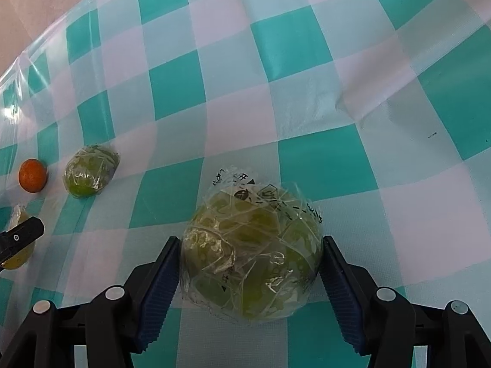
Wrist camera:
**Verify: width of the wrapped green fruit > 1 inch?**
yes

